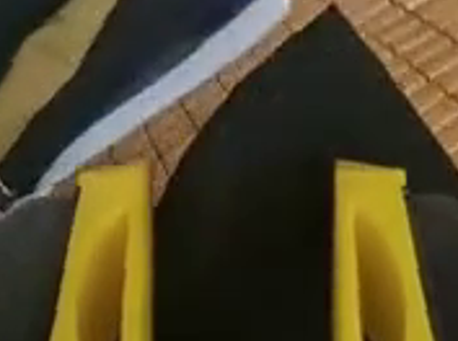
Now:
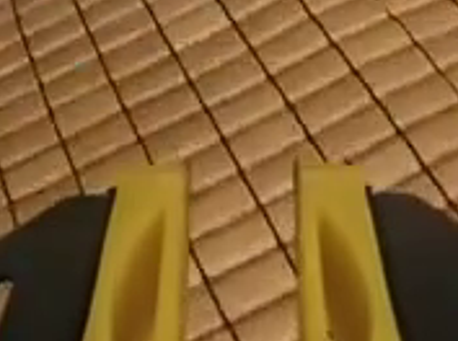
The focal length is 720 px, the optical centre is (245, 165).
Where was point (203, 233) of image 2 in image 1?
out of view
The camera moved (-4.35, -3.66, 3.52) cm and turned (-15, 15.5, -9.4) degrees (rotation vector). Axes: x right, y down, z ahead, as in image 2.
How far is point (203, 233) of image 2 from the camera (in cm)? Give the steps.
In image 1: out of view, so can't triangulate
Depth by eye ≈ 36.0 cm
